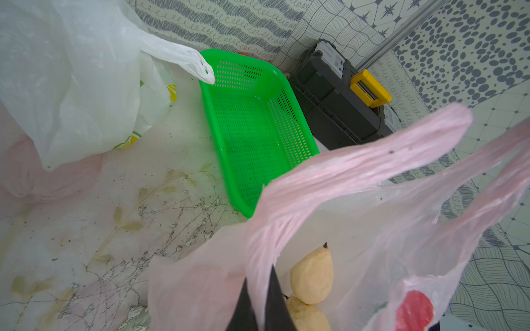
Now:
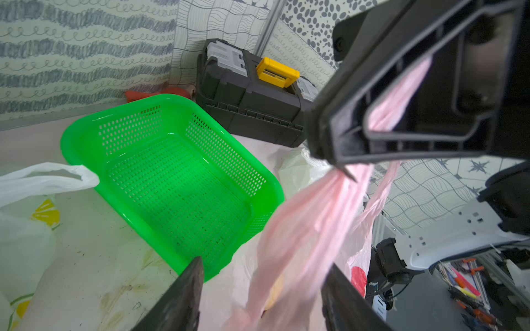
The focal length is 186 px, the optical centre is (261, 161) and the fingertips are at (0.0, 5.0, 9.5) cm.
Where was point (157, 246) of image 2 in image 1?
[225, 160]
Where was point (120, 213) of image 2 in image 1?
[210, 123]
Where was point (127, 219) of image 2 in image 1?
[214, 129]
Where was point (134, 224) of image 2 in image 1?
[217, 135]
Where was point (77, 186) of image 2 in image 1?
[203, 76]
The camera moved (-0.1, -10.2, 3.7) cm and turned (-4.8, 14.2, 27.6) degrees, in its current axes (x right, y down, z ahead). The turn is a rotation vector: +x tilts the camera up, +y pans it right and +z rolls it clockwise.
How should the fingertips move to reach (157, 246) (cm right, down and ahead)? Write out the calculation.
In image 1: (225, 160)
Lens distortion: small
Without the rotation = (225, 160) rotated by (4.8, -14.2, -27.6) degrees = (176, 174)
Parallax in y = 174 - 246 = -72 px
Pixels from centre = 174 - 161 = 13 px
Depth = (focal length * move down - pixels from centre * move ahead) / parallax = (186 * (-10.2) - 13 * 3.7) / (-72) = (-1897.2 - 48.1) / (-72) = -1945.3 / (-72) = 27.0 cm
Right of the camera: about -15.0 cm
Down from the camera: about 11.7 cm
Offset = (right, down, depth) - fingertips = (-15.0, 11.7, 27.0) - (0.0, 5.0, 9.5) = (-15.0, 6.7, 17.5) cm
Between the fingers? no
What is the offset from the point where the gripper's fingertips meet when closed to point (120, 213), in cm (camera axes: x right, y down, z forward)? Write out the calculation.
In image 1: (210, 123)
Lens distortion: small
Without the rotation = (210, 123) rotated by (4.8, -14.2, -27.6) degrees = (138, 145)
Parallax in y = 145 - 213 = -68 px
Pixels from centre = 145 - 161 = -16 px
Depth = (focal length * move down - pixels from centre * move ahead) / parallax = (186 * (-10.2) - (-16) * 3.7) / (-68) = (-1897.2 - (-59.2)) / (-68) = -1838 / (-68) = 27.0 cm
Right of the camera: about -20.4 cm
Down from the camera: about 7.2 cm
Offset = (right, down, depth) - fingertips = (-20.4, 7.2, 27.0) - (0.0, 5.0, 9.5) = (-20.4, 2.2, 17.5) cm
Between the fingers? no
